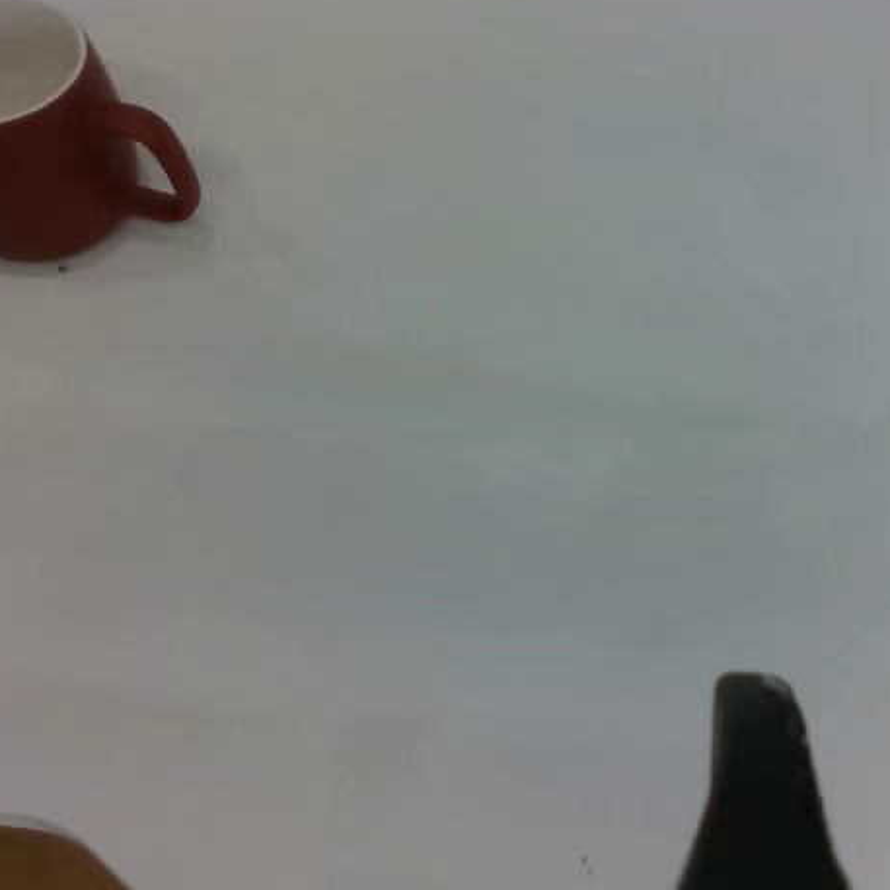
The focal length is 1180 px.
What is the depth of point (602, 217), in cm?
59.9
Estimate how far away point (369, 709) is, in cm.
46.9
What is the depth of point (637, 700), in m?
0.480
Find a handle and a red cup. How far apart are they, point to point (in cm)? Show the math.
Handle: pixel (133, 121), depth ≈ 50.3 cm
Red cup: pixel (41, 131), depth ≈ 47.7 cm
Offset across the image ≈ 2.9 cm
Depth offset = 50.3 - 47.7 = 2.6 cm
Total distance = sqrt(offset across the image^2 + depth offset^2) = sqrt(2.9^2 + 2.6^2) = 3.9 cm
